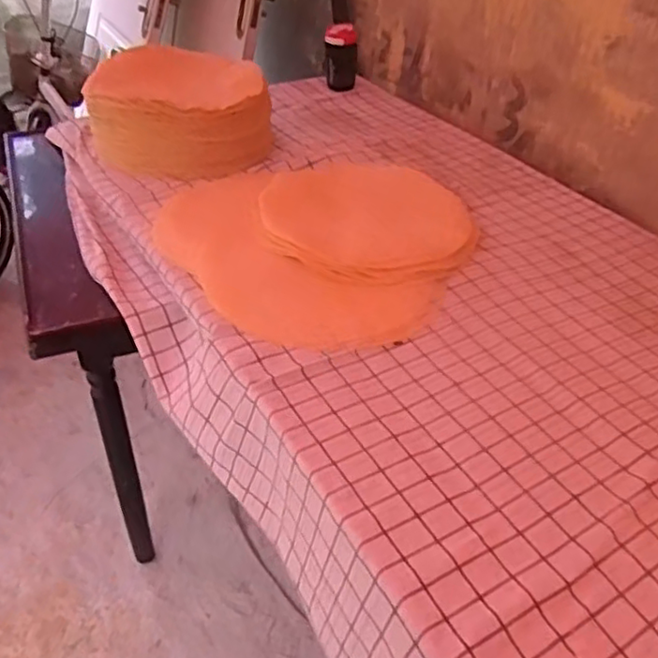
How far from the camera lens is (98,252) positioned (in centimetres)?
108.7

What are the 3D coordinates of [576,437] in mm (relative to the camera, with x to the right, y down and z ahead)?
(297, 129, 767)

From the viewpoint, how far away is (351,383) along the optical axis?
0.824 m

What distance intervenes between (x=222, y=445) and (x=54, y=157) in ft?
2.859

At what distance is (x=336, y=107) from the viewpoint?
1.566 m

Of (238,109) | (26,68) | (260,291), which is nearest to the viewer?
(260,291)

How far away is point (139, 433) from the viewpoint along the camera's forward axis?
1753 millimetres

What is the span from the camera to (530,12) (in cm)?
134.7

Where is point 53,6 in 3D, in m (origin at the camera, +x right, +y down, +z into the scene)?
(-0.885, -1.038, 2.061)

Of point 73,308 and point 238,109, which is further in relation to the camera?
point 238,109

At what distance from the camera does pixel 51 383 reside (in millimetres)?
1928

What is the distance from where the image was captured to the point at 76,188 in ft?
4.103

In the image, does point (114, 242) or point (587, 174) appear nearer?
point (114, 242)

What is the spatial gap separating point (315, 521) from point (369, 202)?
0.573 m

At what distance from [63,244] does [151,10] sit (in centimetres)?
117.6

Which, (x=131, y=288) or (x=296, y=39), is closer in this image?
(x=131, y=288)

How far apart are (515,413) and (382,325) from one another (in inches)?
8.88

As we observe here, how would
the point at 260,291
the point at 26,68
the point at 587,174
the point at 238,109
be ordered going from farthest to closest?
the point at 26,68
the point at 587,174
the point at 238,109
the point at 260,291

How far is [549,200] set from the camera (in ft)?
4.027

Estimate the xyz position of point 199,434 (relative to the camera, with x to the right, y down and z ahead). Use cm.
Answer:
(-17.9, 14.5, 88.3)

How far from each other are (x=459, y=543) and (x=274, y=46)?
201.7 cm

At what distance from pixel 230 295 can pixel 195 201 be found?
0.300 meters

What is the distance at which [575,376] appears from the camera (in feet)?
2.792
